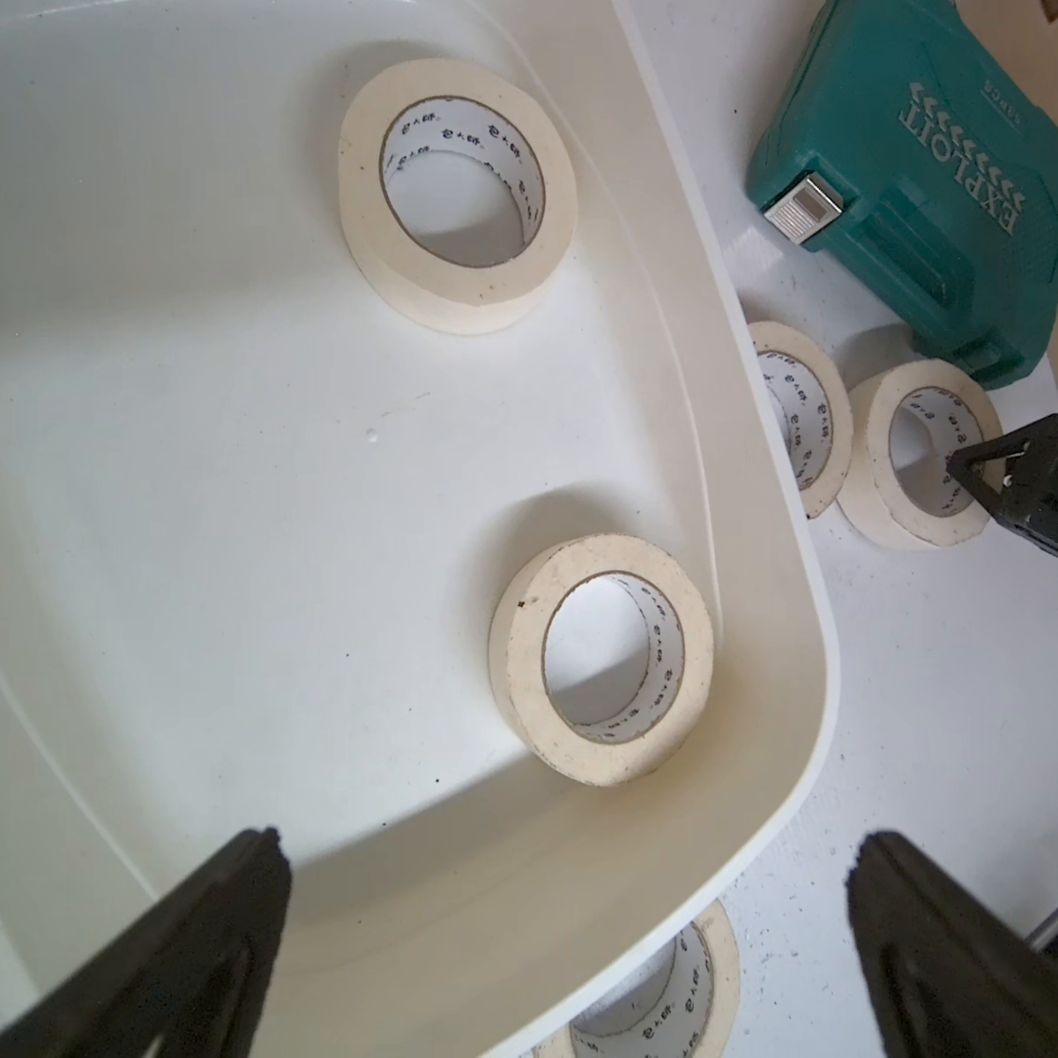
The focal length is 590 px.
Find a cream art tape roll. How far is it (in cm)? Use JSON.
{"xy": [435, 104], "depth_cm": 28.8}
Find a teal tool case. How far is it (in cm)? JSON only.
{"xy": [912, 170], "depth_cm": 37.6}
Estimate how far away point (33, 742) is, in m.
0.207
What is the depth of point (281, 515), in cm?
27.9
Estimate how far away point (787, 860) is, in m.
0.367
